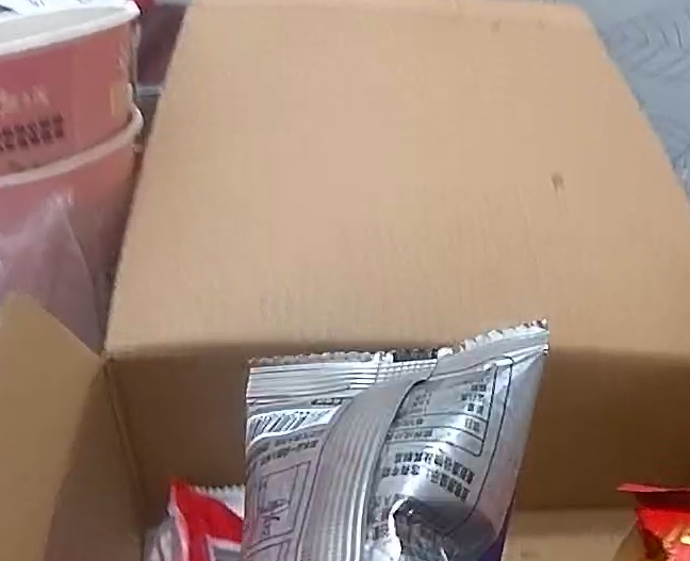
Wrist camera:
[request] camera-to-spot at (479, 0) minus camera-to-spot at (494, 360)? Answer in a sentence.
[reply] The spot at (479, 0) is farther by 239 mm.
[request] camera-to-spot at (340, 312) minus camera-to-spot at (97, 460)? Answer in a sentence.
[reply] The spot at (340, 312) is farther by 32 mm.
[request] camera-to-spot at (651, 428) minus camera-to-spot at (119, 446)? Answer in a sentence.
[reply] The spot at (651, 428) is farther by 31 mm.
[request] Please verify whether the lens is less than 200 mm from the spot at (263, 498). (Y/N)
[reply] Y
